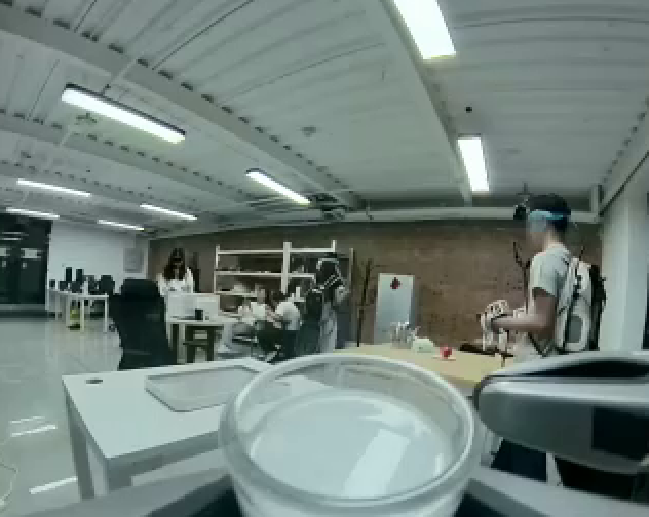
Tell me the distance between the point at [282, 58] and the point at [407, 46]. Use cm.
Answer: 88.6
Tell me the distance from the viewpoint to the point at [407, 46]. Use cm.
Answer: 161.4
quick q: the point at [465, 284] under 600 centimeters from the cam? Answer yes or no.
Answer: yes
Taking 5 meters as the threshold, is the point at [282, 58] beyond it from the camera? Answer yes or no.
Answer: no
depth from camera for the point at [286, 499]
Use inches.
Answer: 2.2
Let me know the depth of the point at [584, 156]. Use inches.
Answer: 94.5
